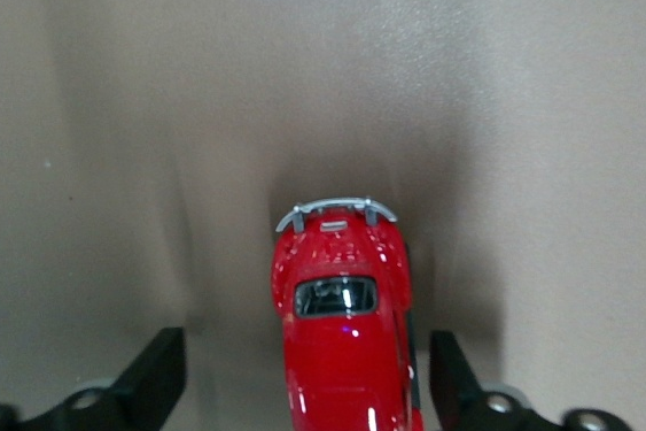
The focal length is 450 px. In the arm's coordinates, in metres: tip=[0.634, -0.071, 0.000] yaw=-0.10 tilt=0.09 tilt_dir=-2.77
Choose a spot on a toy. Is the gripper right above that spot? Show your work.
Toy: at (344, 364)
Going straight down, the gripper lands at: (312, 344)
Error right in the image ~ 0.015 m
Error up in the image ~ 0.017 m (measured in the arm's xy plane; from this camera angle, the point appears below the landing spot)
Image right, in the arm's axes = (cos(yaw), sin(yaw)) = (cos(-0.10), sin(-0.10)) = (0.995, -0.100)
Image up, in the arm's axes = (-sin(yaw), cos(yaw)) = (0.100, 0.995)
Move = error right * image right + error up * image up = 0.015 * (0.995, -0.100) + 0.017 * (0.100, 0.995) = (0.017, 0.015) m
New position = tip + move = (0.634, -0.071) + (0.017, 0.015) = (0.651, -0.056) m
Length of the move = sqrt(0.017**2 + 0.015**2) = 0.023 m
Lined up (within 0.02 m)? 0.023 >= 0.02, so no
